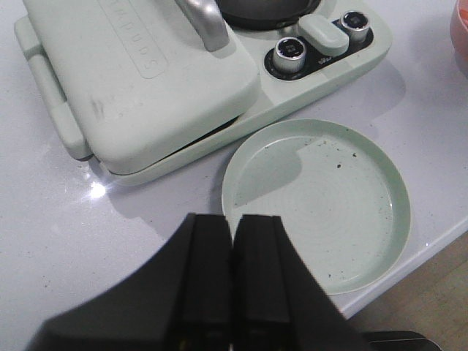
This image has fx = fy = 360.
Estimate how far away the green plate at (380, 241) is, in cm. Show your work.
Physical span ≈ 18.4 cm
Opposite edges: (240, 147), (401, 250)
Span in the image = sqrt((401 - 240)^2 + (250 - 147)^2) = 191 px
Depth = focal length * physical span / span in the image = 360 * 18.4 / 191 = 34.7 cm
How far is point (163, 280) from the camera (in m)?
0.078
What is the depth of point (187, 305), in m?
0.075
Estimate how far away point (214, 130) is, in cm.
34.9
